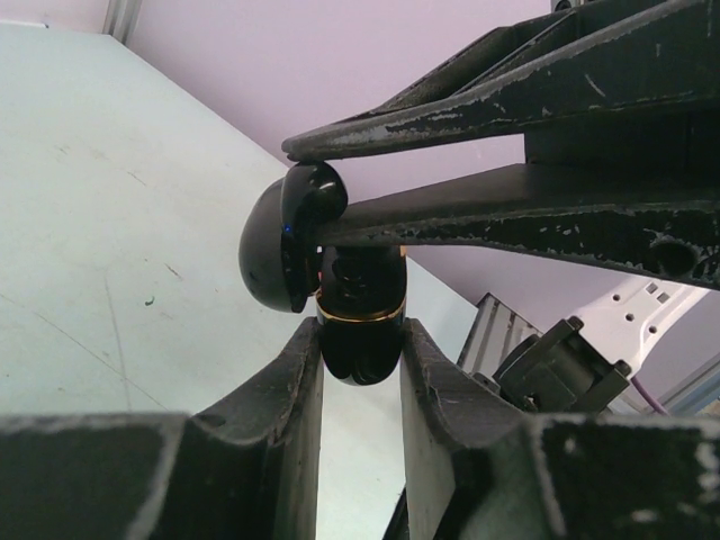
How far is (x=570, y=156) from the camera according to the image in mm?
124

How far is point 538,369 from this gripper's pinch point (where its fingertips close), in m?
0.255

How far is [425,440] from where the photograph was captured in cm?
8.1

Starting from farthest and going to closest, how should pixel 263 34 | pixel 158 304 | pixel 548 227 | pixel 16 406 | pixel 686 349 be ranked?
1. pixel 263 34
2. pixel 686 349
3. pixel 158 304
4. pixel 16 406
5. pixel 548 227

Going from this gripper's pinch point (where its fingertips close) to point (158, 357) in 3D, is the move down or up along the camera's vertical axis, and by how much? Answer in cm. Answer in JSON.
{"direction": "down", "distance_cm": 4.6}

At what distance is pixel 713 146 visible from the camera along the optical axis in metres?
0.096

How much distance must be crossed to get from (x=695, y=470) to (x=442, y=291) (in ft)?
2.110

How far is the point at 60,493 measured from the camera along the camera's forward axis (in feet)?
0.104

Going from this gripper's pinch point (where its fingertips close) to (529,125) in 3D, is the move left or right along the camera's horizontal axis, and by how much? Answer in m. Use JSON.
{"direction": "right", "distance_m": 0.031}

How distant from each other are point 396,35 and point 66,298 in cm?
51.6

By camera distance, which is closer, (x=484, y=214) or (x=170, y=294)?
(x=484, y=214)

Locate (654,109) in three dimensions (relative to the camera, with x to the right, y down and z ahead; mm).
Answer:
(53, -29, 85)

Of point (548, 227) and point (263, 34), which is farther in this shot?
point (263, 34)

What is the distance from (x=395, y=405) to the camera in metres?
0.447

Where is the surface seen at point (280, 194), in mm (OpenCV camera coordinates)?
(-18, -18, 114)

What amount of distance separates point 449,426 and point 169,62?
0.867 m

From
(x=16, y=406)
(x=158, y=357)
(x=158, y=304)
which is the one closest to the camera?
(x=16, y=406)

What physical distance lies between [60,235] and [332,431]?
0.274 metres

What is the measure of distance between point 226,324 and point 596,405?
11.84 inches

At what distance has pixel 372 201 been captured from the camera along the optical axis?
11.4cm

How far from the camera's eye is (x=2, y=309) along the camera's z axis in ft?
1.072

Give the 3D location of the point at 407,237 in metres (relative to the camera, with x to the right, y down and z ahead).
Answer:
(0.010, -0.007, 0.105)

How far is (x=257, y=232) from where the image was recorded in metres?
0.110

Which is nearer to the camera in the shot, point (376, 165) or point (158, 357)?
point (158, 357)

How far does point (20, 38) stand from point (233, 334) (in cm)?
50.8

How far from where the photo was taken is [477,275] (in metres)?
0.732

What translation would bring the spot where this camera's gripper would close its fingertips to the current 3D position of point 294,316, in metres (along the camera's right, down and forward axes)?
(-0.065, 0.027, 0.321)
